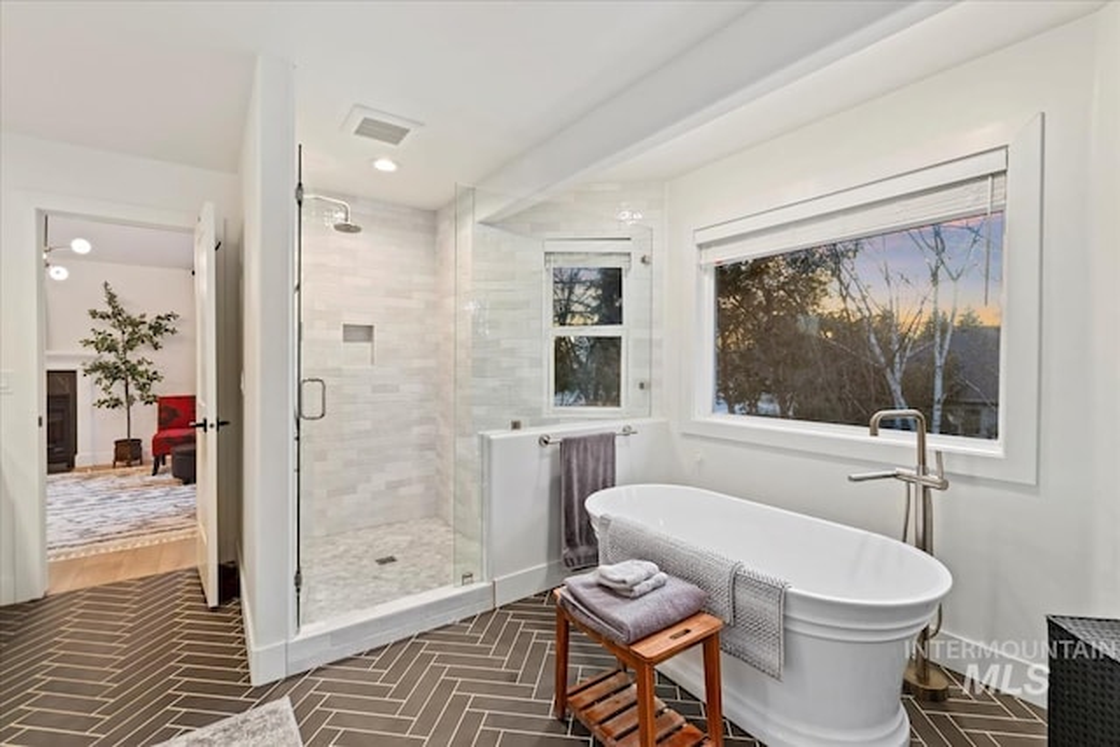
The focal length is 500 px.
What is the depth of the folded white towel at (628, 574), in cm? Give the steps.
Opposite edges: (596, 580), (659, 568)
Physical span: about 23.2 cm
Span in pixels = sqrt((659 - 596)^2 + (580 - 568)^2) = 64 px
Distance = focal length * physical span / span in pixels = 500 * 23.2 / 64 = 181.2 cm
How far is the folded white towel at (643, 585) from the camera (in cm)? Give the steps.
Opposite edges: (621, 596), (668, 576)
Physical span: about 18.4 cm
Span in pixels = sqrt((668 - 621)^2 + (596 - 576)^2) = 51 px
Distance = focal length * physical span / span in pixels = 500 * 18.4 / 51 = 180.4 cm
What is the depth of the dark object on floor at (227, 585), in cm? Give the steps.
Opposite edges: (228, 561), (229, 603)
Physical span: about 24.1 cm
Span in pixels = sqrt((229 - 228)^2 + (603 - 561)^2) = 42 px
Distance = focal length * physical span / span in pixels = 500 * 24.1 / 42 = 286.9 cm
